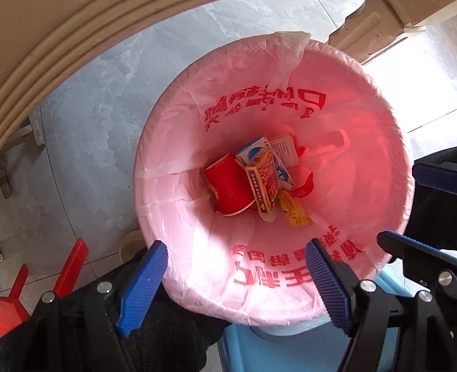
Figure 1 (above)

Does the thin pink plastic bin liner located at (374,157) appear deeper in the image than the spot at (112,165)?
no
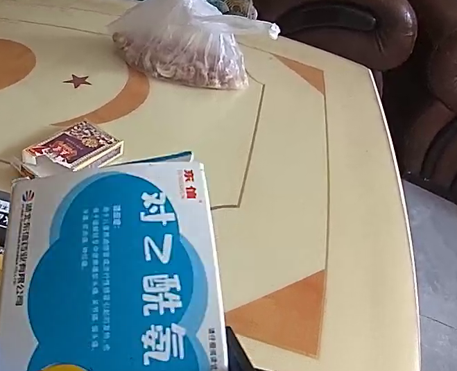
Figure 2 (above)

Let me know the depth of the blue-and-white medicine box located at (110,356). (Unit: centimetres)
9.4 cm
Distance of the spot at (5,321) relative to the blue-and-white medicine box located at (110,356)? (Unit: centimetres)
3.1 cm
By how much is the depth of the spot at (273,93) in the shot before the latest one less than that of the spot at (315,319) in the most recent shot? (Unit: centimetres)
12.4 cm
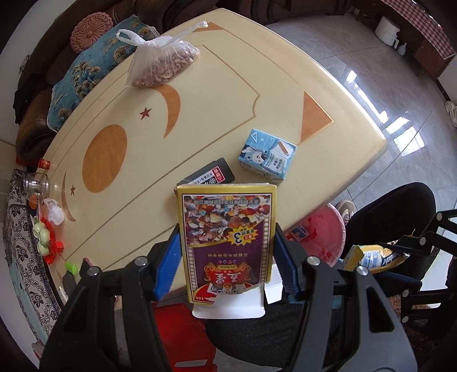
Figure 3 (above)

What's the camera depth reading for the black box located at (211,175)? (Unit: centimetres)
30.8 cm
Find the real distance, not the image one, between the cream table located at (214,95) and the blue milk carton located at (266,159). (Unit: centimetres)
20.9 cm
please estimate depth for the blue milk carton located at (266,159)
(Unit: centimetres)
28.1 cm
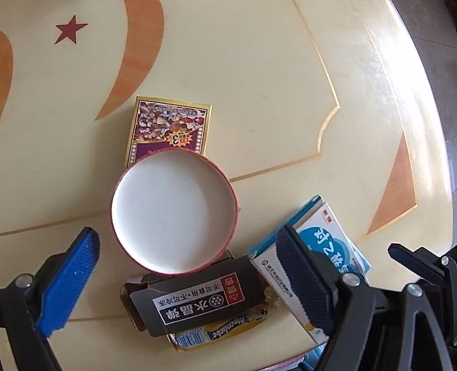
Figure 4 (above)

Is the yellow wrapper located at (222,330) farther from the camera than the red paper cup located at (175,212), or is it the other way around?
the yellow wrapper
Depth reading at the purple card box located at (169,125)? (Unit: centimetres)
18.1 cm
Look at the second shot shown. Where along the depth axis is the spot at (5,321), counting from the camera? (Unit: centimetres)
9.6 cm
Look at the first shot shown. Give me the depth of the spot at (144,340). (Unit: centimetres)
12.3 cm
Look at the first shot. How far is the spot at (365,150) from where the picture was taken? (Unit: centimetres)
21.3 cm
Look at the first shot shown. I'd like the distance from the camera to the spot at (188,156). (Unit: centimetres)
24.8 cm
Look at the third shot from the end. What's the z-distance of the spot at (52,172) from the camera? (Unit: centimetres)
39.0 cm
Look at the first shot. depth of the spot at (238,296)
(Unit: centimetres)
19.0 cm
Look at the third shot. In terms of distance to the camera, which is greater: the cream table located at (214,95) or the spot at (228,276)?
the cream table located at (214,95)
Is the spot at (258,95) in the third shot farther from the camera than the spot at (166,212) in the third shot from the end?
yes
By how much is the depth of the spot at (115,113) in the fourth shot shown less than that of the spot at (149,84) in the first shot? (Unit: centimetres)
21.5 cm
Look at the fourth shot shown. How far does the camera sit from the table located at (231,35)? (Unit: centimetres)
21.0 cm
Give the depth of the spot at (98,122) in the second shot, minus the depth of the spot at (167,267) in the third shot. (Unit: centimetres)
40.6 cm
